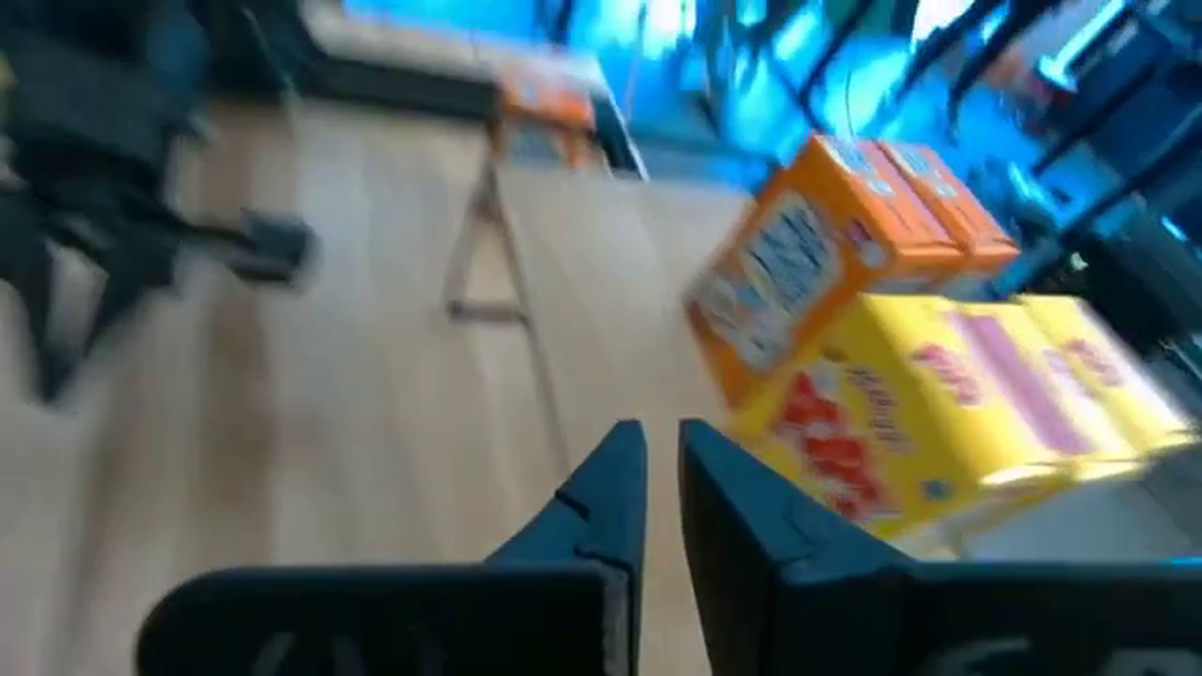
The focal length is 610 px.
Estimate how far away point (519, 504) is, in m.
0.40
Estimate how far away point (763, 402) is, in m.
0.24
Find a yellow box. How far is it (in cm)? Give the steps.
Position in the image: (883, 423)
Edges: (818, 335), (952, 521)
Size in pixels = √((952 - 818)² + (521 - 335)²) = 229 px
True size ≈ 7.1 cm
Depth = focal length · true size / size in pixels = 610 · 7.1 / 229 = 18.9 cm
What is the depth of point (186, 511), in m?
0.32
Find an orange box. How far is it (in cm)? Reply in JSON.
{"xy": [840, 235], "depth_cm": 25.0}
